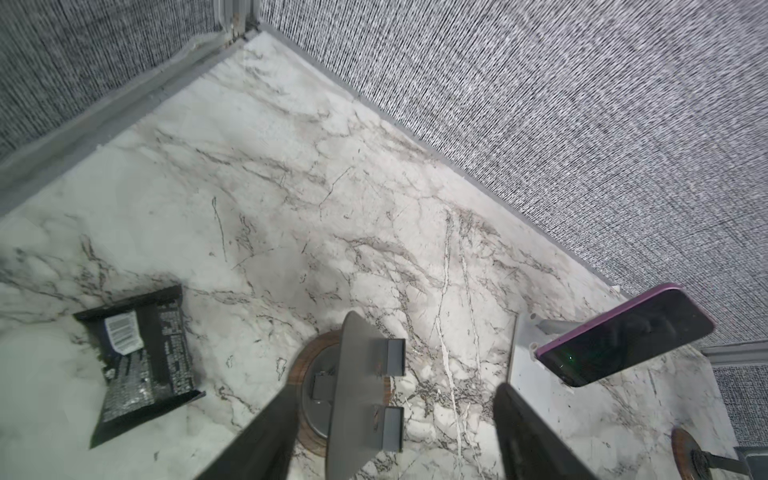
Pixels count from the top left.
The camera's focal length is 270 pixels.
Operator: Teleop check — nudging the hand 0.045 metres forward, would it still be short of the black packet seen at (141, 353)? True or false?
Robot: True.
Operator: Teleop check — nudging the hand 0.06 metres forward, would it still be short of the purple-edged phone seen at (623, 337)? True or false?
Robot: True.
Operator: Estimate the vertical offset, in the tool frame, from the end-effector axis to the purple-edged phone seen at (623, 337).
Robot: Down by 0.113 metres.
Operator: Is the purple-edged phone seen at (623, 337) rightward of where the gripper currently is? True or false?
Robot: True.
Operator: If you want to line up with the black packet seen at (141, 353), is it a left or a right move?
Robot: Left.
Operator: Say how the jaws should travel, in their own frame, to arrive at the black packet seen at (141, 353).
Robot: Left by 0.161 metres, down by 0.045 metres and forward by 0.065 metres.
